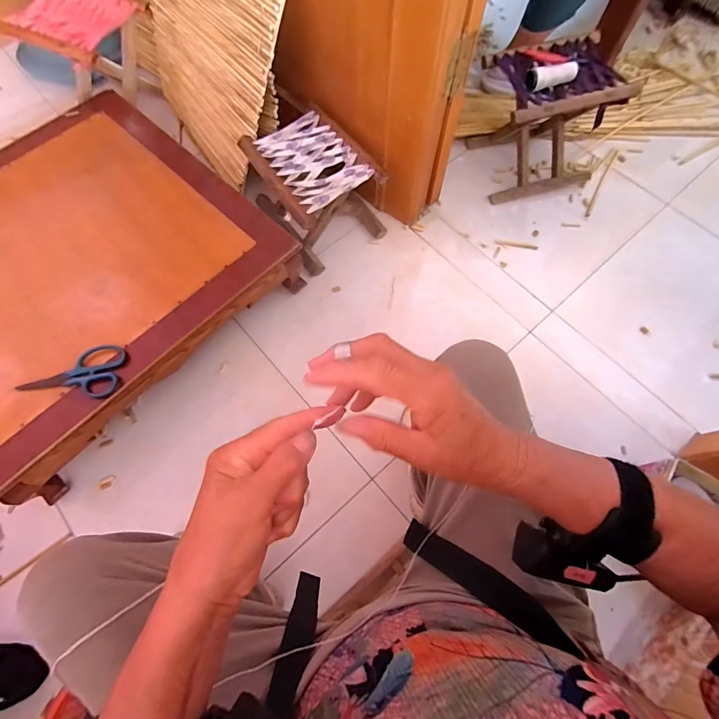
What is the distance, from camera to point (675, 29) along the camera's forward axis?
1.184 meters

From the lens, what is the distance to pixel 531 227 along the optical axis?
0.977 metres

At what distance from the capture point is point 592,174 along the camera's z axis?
1.012 metres

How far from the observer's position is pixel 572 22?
0.948m

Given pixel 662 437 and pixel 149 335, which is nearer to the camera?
pixel 149 335

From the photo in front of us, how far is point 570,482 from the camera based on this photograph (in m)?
0.250

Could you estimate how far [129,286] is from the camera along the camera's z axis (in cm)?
73.4

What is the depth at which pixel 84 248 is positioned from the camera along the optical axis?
2.439ft

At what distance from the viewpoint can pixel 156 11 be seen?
88.2cm

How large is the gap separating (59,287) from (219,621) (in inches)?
28.45

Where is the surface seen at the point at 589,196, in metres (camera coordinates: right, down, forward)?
(0.592, -0.419, 0.998)

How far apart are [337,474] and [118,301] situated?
0.523m

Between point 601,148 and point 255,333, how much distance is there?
1034 millimetres

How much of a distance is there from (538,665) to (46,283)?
2.903 ft

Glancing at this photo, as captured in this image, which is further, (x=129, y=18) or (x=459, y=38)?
(x=129, y=18)

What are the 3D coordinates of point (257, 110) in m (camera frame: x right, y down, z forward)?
(-0.216, -0.526, 0.819)

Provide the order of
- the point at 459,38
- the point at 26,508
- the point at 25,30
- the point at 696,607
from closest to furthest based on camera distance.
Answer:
the point at 696,607, the point at 459,38, the point at 26,508, the point at 25,30

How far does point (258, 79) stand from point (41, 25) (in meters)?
0.530

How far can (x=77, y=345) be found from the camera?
659mm

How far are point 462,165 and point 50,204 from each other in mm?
955

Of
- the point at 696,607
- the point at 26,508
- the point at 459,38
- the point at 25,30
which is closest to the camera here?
the point at 696,607

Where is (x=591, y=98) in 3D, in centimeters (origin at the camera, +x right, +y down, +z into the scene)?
(47.2, -52.9, 78.8)

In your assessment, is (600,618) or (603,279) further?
(603,279)
